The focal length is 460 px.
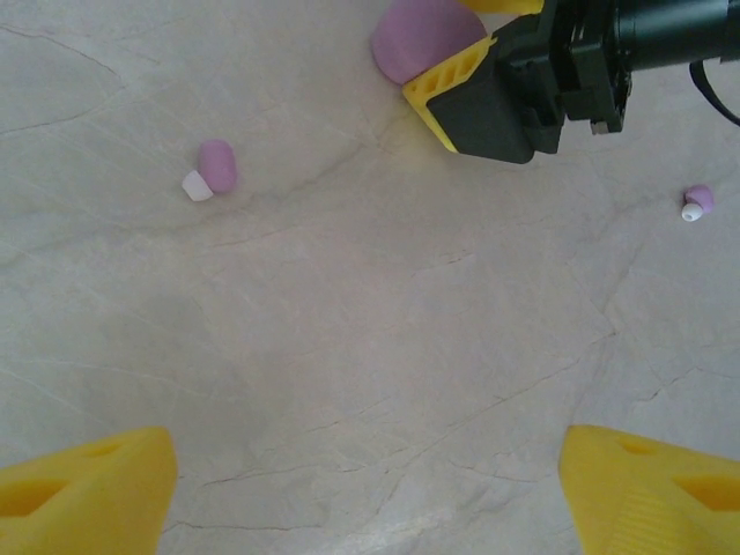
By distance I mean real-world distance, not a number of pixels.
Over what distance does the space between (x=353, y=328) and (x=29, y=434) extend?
13.1cm

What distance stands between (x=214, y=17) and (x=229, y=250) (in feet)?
0.346

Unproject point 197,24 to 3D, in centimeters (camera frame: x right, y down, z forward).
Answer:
(-7.3, -11.2, 19.8)

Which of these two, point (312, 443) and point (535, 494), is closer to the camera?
point (312, 443)

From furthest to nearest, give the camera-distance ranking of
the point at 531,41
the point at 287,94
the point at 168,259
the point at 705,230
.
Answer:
1. the point at 705,230
2. the point at 287,94
3. the point at 168,259
4. the point at 531,41

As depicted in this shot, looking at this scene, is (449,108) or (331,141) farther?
(331,141)

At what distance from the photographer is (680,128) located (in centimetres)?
33.3

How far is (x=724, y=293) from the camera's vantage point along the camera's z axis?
0.336m

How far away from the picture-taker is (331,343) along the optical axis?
0.688 feet

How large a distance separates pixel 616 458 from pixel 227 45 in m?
0.213

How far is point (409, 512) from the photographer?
0.713 ft

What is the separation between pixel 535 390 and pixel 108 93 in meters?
0.254

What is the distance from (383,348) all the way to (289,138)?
10.9cm

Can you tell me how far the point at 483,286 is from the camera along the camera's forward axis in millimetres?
247

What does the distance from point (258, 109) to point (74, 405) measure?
0.470 ft

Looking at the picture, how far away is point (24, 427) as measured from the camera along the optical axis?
16.1 centimetres

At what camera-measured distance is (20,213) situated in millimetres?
166

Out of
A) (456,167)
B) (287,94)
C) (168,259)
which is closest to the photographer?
(168,259)

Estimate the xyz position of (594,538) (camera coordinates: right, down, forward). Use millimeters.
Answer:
(40, 45, 78)

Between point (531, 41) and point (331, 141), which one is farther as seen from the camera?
point (331, 141)

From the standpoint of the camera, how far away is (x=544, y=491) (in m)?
0.251

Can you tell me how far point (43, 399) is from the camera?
16.3cm

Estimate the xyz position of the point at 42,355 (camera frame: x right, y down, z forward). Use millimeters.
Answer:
(-118, 28, 165)
